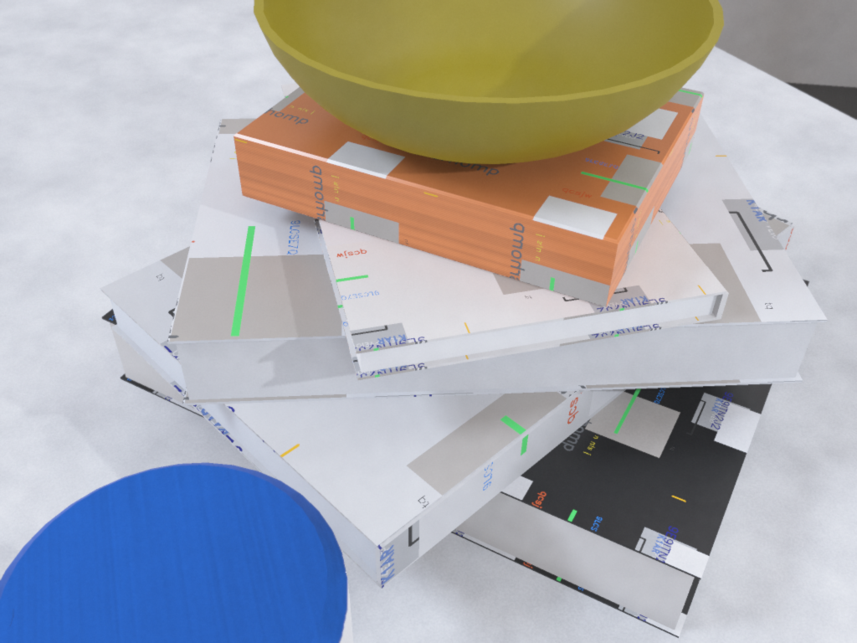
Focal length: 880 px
> Can you tell how far the bowl at (490, 67) is from the camera? [centimetres] Round it.
33 centimetres
> Which lies at the greater depth: point (161, 510) or point (638, 227)?
Point (638, 227)
> Of point (431, 398) and point (187, 497), which has the smaller depth?
Point (187, 497)
